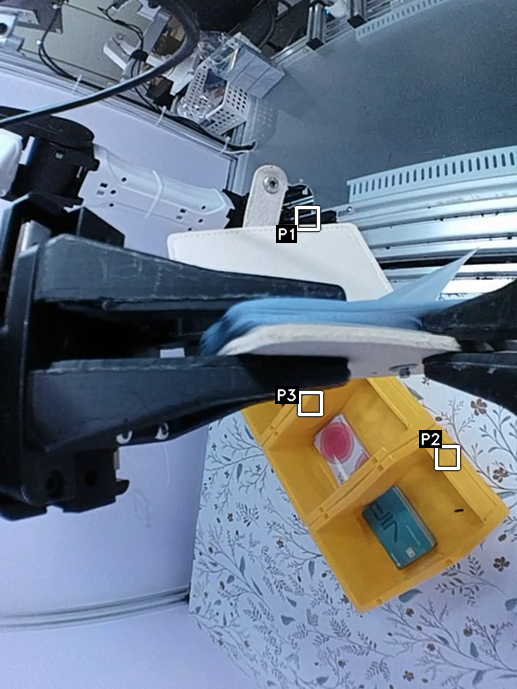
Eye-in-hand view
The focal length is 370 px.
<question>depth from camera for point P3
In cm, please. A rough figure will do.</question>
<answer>approx. 41 centimetres</answer>
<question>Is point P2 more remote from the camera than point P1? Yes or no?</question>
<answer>no</answer>
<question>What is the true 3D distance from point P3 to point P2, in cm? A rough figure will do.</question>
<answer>approx. 16 centimetres</answer>
